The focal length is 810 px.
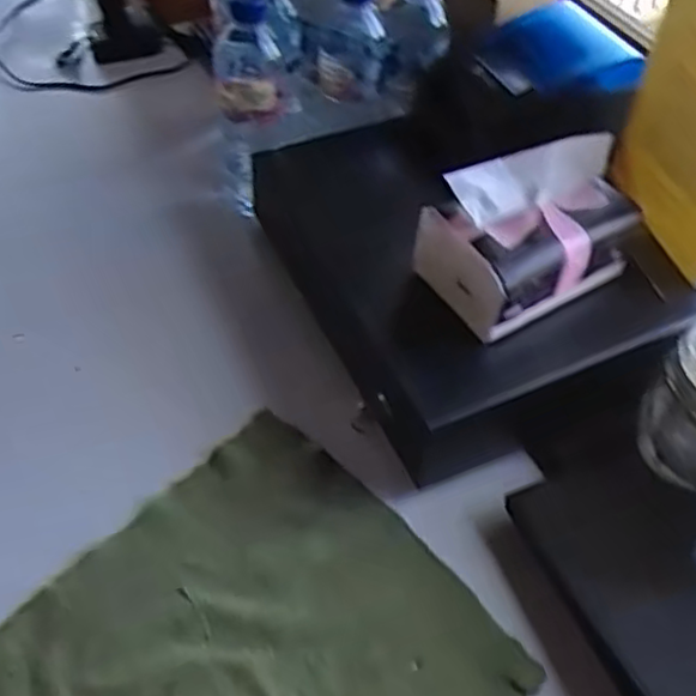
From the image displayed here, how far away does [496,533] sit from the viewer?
59.5 centimetres

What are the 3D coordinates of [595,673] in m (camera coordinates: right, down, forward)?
(0.155, 0.201, 0.535)

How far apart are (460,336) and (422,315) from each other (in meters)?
0.041

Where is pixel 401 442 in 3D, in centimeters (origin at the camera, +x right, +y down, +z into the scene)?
(4.2, 7.1, 63.8)

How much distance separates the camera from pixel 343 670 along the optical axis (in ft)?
1.790

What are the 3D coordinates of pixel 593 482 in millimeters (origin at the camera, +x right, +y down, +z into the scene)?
(179, 96, 606)

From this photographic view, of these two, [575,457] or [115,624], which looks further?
[575,457]

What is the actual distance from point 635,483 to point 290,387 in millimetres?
374

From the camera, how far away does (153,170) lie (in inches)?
33.78

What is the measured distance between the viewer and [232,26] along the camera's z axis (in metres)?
0.676

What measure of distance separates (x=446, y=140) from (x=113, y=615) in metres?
0.470

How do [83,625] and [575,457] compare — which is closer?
[83,625]

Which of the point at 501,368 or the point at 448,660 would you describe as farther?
the point at 501,368

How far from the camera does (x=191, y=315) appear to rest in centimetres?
81.5

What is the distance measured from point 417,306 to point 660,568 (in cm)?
24.7

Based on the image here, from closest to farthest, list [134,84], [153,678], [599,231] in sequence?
[153,678]
[599,231]
[134,84]

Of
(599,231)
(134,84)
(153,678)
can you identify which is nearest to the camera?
(153,678)

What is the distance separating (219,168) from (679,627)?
580 mm

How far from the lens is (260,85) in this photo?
689mm

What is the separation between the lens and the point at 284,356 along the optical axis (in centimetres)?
84.0

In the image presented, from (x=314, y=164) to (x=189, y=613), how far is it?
40.2 centimetres

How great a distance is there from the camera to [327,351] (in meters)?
0.826

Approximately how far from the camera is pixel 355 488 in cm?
62.4
